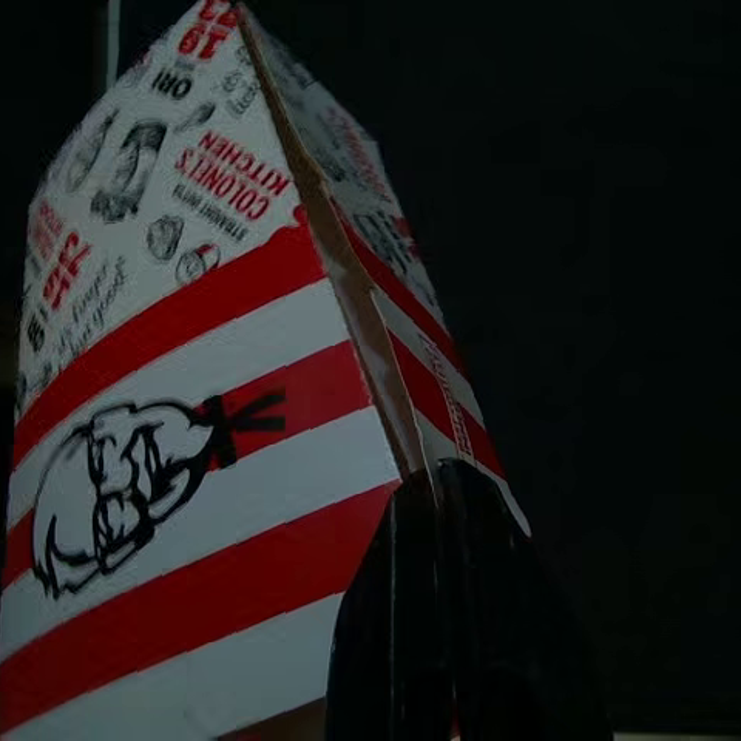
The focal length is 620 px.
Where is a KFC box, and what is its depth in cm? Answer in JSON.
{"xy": [241, 369], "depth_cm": 12.8}
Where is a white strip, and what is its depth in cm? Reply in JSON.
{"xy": [266, 670], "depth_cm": 10.6}
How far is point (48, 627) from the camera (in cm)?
13.3
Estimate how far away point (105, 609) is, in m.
0.126
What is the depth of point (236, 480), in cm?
12.0
